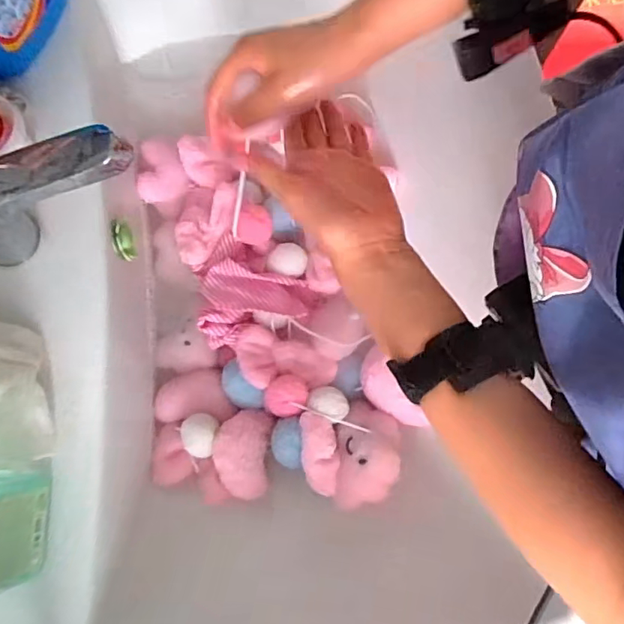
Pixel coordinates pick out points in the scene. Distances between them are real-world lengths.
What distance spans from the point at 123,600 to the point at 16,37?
456 mm

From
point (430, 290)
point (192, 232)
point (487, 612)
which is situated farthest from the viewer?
point (192, 232)

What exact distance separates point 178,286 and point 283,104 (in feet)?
0.72

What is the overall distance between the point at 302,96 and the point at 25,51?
261 millimetres

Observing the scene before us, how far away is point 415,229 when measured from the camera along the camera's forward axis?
489 mm

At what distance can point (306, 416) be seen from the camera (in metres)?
0.44

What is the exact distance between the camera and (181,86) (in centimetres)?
54.8

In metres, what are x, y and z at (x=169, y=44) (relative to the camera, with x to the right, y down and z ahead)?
(-0.150, -0.280, 0.541)

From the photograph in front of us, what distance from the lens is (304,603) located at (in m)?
0.38

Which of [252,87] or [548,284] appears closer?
[548,284]

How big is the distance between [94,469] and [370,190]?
34.1 cm

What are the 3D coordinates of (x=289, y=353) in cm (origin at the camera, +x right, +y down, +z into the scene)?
(-2.1, 3.7, 46.4)

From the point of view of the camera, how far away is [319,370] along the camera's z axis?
1.524ft

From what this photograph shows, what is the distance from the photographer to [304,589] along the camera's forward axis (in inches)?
15.30

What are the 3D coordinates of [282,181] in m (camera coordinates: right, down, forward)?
(-0.019, -0.083, 0.329)

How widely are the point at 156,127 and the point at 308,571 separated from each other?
1.419ft

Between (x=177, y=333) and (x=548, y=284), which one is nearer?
(x=548, y=284)

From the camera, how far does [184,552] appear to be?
42.8cm

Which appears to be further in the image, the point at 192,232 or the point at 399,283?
the point at 192,232

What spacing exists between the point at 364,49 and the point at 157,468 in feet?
1.26

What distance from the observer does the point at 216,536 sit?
43.1 cm

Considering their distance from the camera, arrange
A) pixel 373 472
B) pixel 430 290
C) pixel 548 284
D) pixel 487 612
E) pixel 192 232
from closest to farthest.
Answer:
pixel 548 284
pixel 430 290
pixel 487 612
pixel 373 472
pixel 192 232

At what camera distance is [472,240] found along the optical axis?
1.552 feet
